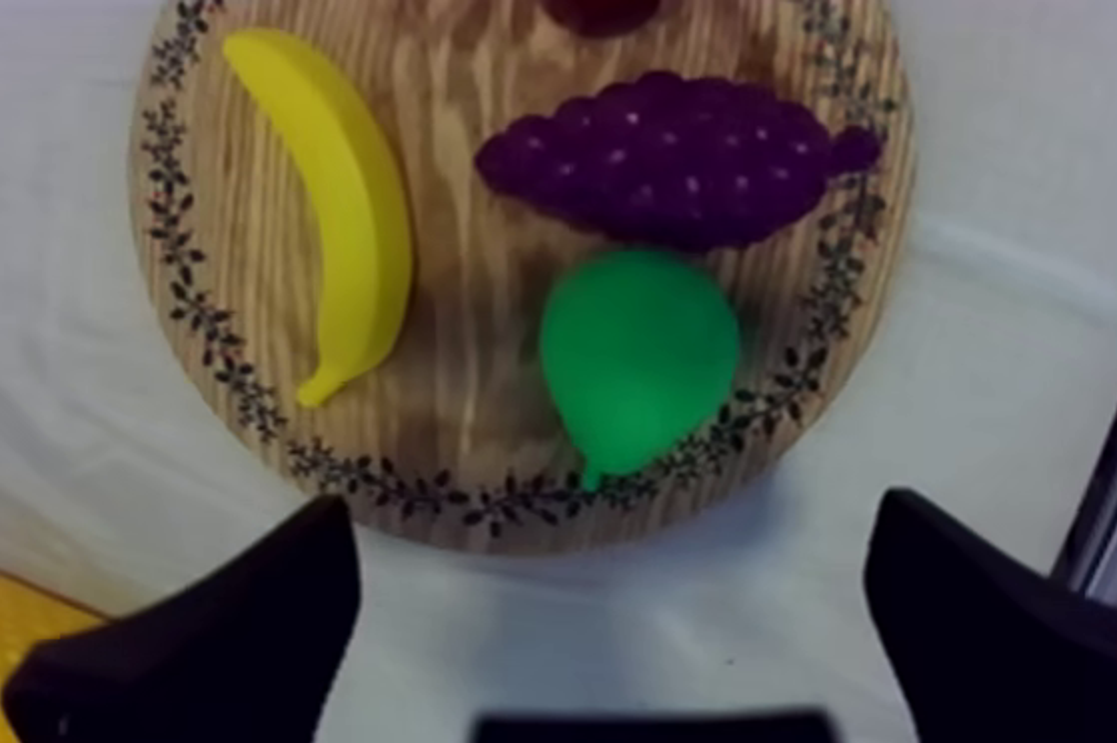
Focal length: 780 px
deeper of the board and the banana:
the board
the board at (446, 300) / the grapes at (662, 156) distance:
4.7 inches
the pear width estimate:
2.7 inches
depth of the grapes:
9.3 inches
